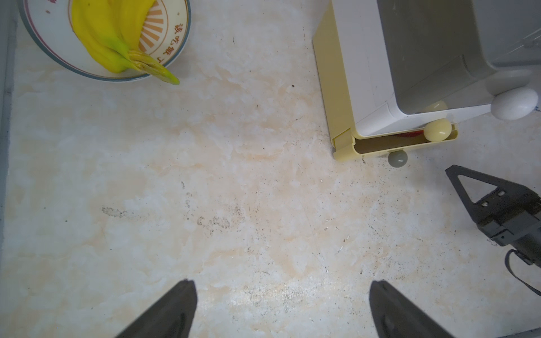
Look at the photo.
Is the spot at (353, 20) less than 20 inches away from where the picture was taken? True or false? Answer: True
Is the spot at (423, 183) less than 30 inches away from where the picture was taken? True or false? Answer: True
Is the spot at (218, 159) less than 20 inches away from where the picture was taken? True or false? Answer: True
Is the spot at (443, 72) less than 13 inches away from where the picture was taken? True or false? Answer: True
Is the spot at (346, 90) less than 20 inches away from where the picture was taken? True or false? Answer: True
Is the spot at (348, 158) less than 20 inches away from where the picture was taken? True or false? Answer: True
